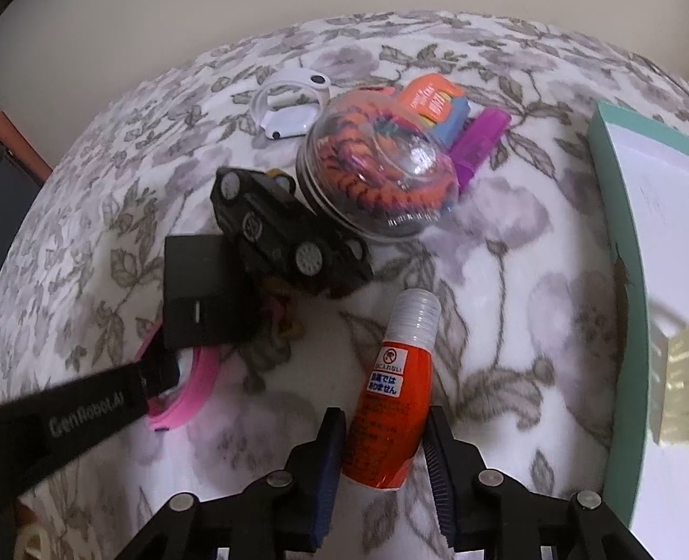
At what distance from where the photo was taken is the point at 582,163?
0.153 meters

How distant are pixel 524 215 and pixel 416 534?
0.153m

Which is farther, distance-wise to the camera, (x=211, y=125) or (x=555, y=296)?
(x=211, y=125)

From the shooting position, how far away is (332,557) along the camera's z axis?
0.098m

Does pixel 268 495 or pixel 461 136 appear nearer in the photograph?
pixel 268 495

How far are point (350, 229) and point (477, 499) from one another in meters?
0.100

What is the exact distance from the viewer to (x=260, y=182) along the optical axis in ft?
0.364

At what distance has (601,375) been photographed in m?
0.103

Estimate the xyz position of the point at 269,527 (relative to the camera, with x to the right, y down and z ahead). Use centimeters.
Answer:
(-1.8, 5.2, 5.5)

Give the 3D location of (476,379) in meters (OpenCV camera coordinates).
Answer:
(0.051, 0.038, 0.118)

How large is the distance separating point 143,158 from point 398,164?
0.303m

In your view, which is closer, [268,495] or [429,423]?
[268,495]

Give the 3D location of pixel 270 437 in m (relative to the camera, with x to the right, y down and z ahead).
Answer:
(-0.033, 0.066, 0.128)

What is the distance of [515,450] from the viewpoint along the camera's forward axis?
0.101 metres

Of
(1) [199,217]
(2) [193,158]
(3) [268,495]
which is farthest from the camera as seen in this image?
(2) [193,158]

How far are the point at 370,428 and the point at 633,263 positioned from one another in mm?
124

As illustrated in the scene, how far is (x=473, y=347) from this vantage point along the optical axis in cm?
12.4

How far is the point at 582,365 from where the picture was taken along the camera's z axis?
10.7 cm

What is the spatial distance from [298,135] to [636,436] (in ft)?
0.817

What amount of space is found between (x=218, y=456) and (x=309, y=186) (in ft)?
0.411

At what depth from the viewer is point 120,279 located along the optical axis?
8.18 inches

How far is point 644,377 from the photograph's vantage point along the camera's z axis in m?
0.074

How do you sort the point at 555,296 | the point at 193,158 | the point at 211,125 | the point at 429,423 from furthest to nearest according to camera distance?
the point at 211,125, the point at 193,158, the point at 555,296, the point at 429,423
